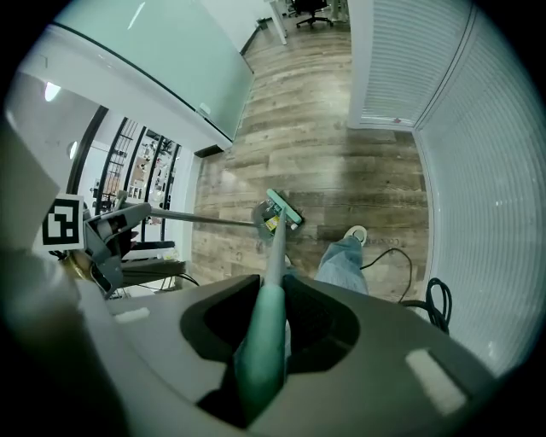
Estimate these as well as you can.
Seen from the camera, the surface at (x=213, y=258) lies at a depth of 92.1 centimetres.
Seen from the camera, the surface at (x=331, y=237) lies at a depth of 64.6 centimetres.
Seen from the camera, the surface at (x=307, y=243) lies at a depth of 68.8 centimetres.
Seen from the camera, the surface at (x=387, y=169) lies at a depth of 56.1 centimetres.
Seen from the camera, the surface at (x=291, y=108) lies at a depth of 81.6 centimetres.
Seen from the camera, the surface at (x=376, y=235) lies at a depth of 56.0 centimetres.
